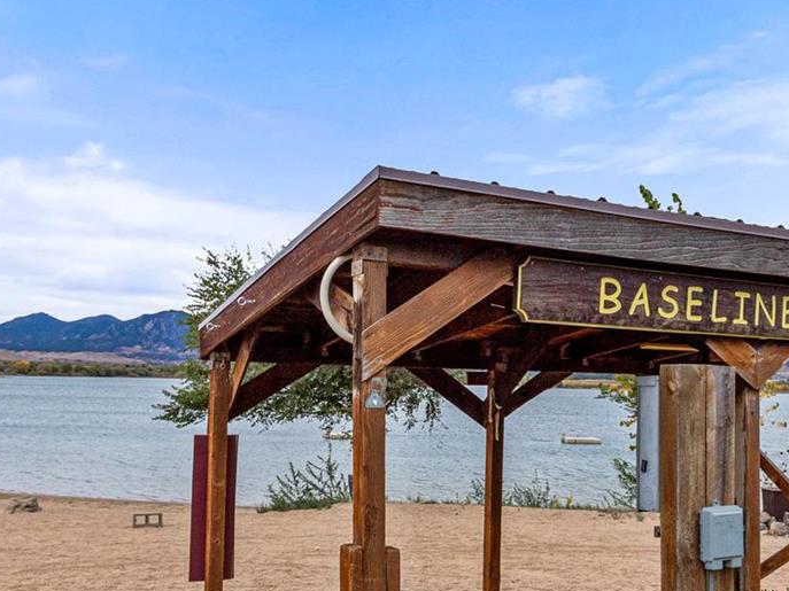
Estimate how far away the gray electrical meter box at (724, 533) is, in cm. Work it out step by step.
Opposite edges: (721, 504), (721, 570)
Physical size ≈ 33.3 cm
Size in pixels = 570 − 504 = 66 px
Focal length ≈ 910 px
Distance from the camera = focal length × physical size / size in pixels = 910 × 33.3 / 66 = 459.1 cm
